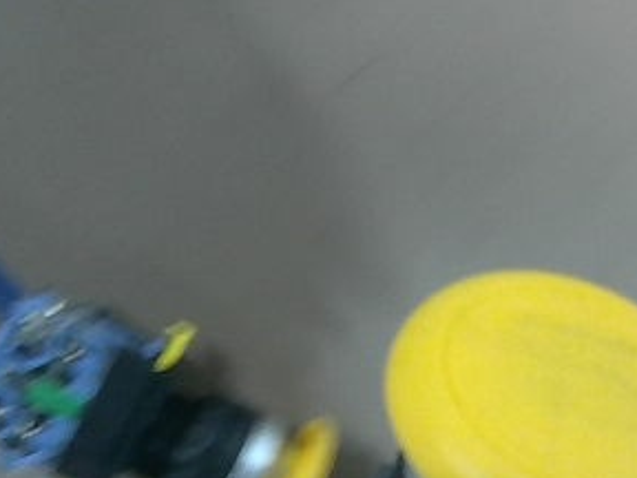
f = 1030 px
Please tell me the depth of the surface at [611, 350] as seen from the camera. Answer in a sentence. From where the picture was taken, the surface at [611, 350] is about 12.2 cm away.
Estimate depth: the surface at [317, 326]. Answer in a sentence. From the lens, the surface at [317, 326] is about 25.5 cm away.
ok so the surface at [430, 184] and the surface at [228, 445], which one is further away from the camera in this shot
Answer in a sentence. When the surface at [430, 184] and the surface at [228, 445] are compared by camera distance, the farther is the surface at [430, 184].
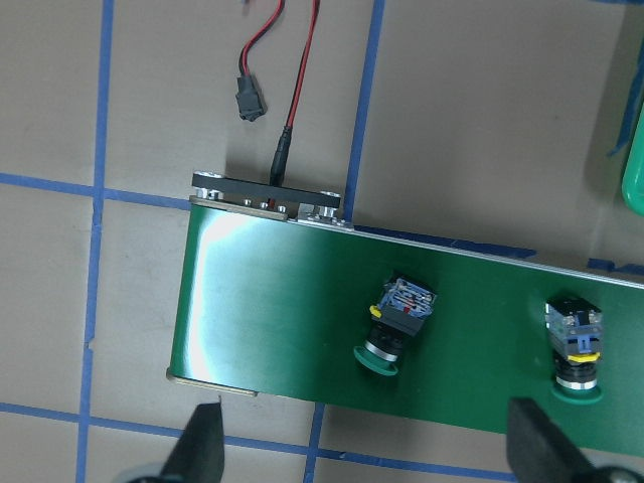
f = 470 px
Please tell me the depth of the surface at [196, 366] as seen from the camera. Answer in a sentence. From where the picture was taken, the surface at [196, 366] is about 39.6 cm away.
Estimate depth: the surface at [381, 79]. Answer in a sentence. From the lens, the surface at [381, 79] is about 42.7 cm away.
